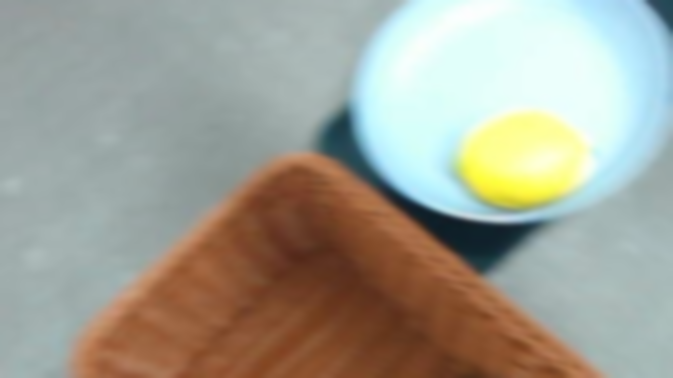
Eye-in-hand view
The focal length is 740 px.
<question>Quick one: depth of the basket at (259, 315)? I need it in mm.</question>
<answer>It's about 473 mm away.</answer>
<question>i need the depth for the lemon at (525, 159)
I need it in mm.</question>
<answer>About 425 mm from the camera.</answer>
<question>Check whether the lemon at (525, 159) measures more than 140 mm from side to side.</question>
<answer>no</answer>
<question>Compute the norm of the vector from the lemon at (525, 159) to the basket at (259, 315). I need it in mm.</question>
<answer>Straight line: 191 mm.</answer>
